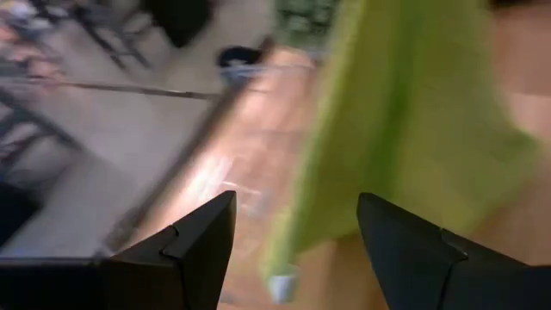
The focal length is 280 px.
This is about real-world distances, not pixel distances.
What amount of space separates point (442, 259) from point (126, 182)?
2.339 m

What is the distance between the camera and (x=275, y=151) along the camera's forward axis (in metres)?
0.398

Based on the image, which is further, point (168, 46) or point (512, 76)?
point (168, 46)

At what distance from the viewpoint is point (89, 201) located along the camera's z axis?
2140 mm

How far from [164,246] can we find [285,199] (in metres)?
0.282

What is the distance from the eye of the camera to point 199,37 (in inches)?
125.07

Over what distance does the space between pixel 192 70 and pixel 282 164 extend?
2.655 m

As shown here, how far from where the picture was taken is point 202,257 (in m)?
0.070

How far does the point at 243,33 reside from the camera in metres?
2.798

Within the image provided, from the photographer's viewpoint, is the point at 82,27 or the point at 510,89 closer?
the point at 510,89

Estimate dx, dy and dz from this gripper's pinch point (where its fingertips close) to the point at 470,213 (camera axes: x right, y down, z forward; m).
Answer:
(0.159, 0.030, 0.133)

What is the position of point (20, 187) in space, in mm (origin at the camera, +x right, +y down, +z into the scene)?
(-2253, 262, 2415)

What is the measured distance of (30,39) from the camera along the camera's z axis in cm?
359.1

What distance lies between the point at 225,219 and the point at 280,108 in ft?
1.233

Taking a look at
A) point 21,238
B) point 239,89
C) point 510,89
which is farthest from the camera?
point 21,238

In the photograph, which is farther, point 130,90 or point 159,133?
point 130,90

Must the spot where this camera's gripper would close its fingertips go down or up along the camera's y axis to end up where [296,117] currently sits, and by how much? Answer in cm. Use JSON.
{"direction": "up", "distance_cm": 7.9}

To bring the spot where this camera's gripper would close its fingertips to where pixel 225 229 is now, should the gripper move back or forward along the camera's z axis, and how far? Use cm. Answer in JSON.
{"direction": "back", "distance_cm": 2.2}

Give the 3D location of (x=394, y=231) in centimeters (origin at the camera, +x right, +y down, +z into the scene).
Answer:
(3.4, 2.1, 8.0)

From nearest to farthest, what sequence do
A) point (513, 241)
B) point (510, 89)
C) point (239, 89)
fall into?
point (513, 241) → point (510, 89) → point (239, 89)

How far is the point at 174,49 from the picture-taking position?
324.6 cm

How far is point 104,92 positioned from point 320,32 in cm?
362.8

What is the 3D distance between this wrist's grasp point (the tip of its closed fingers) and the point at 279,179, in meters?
0.254

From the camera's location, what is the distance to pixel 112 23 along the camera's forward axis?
9.304 feet

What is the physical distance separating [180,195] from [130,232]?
85 millimetres

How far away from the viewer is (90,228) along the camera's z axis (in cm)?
195.7

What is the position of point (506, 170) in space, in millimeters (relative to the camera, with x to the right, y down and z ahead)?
(208, 12, 250)
